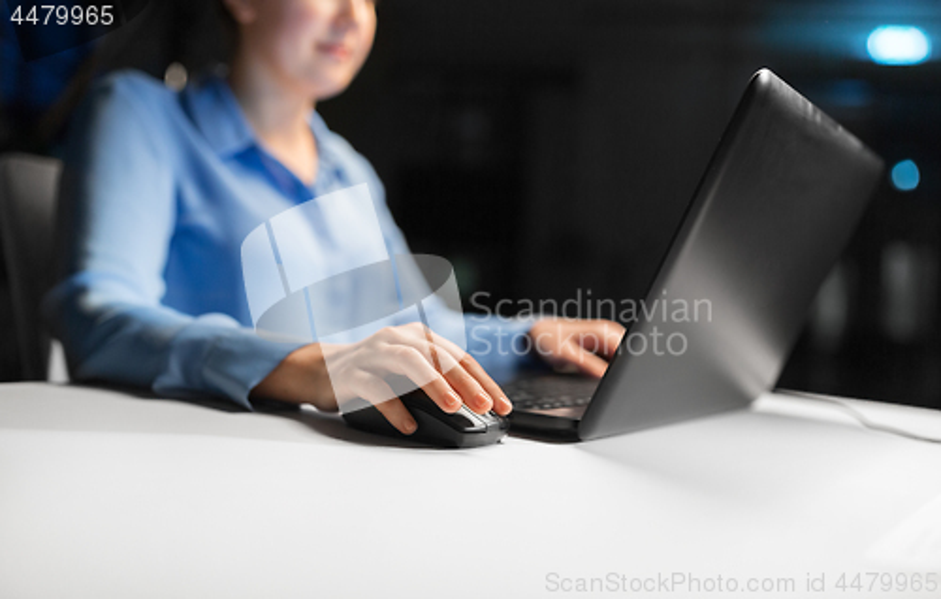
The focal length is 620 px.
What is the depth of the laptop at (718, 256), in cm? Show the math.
Edge pixels: (814, 105), (550, 434)
Physical size ~ 27.7 cm
Apparent size = sqrt((814 - 550)**2 + (434 - 105)**2) = 422 px
Distance = focal length * physical size / apparent size = 620 * 27.7 / 422 = 40.7 cm
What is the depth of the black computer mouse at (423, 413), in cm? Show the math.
Edge pixels: (347, 412), (499, 441)
Physical size ~ 9.4 cm
Apparent size = sqrt((499 - 347)**2 + (441 - 412)**2) = 155 px
Distance = focal length * physical size / apparent size = 620 * 9.4 / 155 = 37.6 cm
